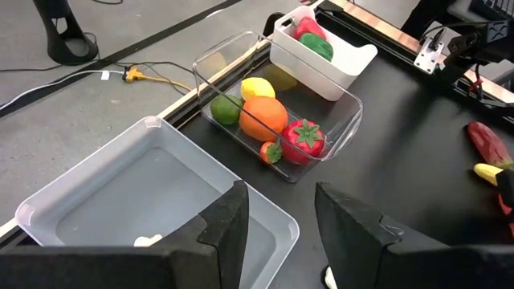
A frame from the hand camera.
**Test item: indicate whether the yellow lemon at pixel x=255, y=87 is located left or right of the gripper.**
left

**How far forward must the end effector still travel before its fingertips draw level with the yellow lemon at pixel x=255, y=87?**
0.366m

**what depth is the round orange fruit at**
0.400m

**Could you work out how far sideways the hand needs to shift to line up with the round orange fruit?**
0.002m to the left

